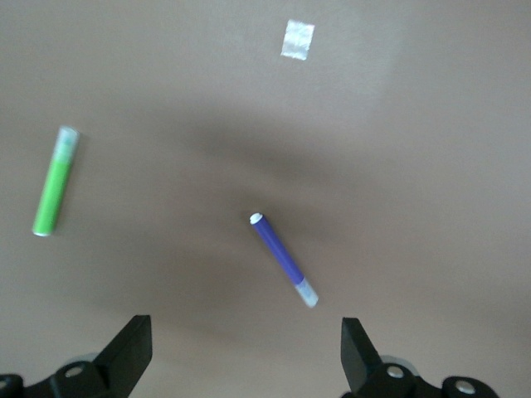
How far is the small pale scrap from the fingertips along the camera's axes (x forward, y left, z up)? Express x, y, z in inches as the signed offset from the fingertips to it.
5.0, -1.6, 8.6
